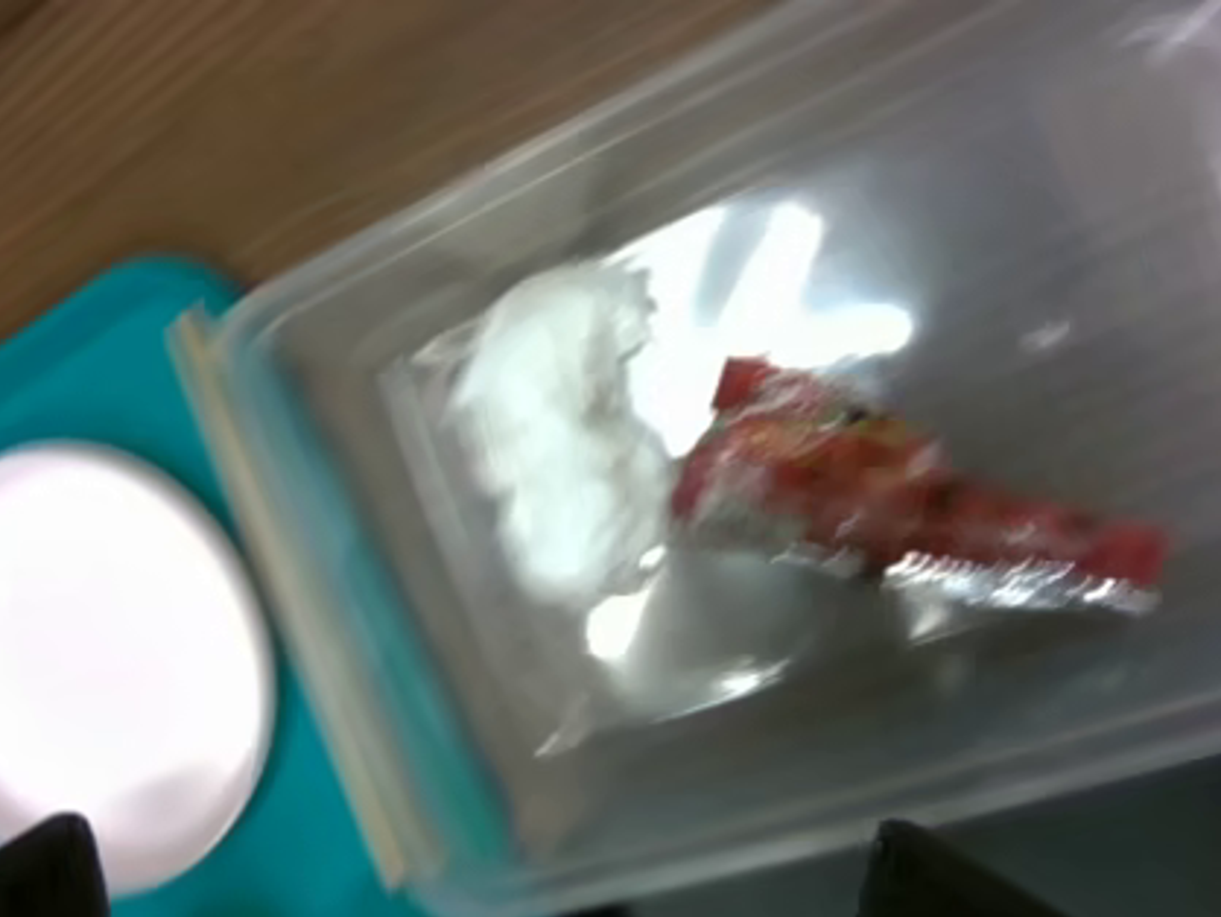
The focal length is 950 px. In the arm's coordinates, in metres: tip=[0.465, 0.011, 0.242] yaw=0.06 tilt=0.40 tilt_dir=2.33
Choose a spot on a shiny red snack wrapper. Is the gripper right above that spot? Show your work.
Shiny red snack wrapper: at (819, 486)
Going straight down, the gripper lands at: (663, 545)
Offset right in the picture ≈ 0.047 m
Offset up in the picture ≈ 0.023 m
Picture right, in the arm's axes = (cos(yaw), sin(yaw)) = (cos(0.06), sin(0.06)) = (0.998, 0.060)
Picture up, in the arm's axes = (-sin(yaw), cos(yaw)) = (-0.060, 0.998)
Move = offset right × picture right + offset up × picture up = 0.047 × (0.998, 0.060) + 0.023 × (-0.060, 0.998) = (0.046, 0.026) m
New position = tip + move = (0.465, 0.011) + (0.046, 0.026) = (0.511, 0.037) m
Length of the move = √(0.046² + 0.026²) = 0.053 m
Lined up (within 0.02 m)? 0.053 ≥ 0.02, so no
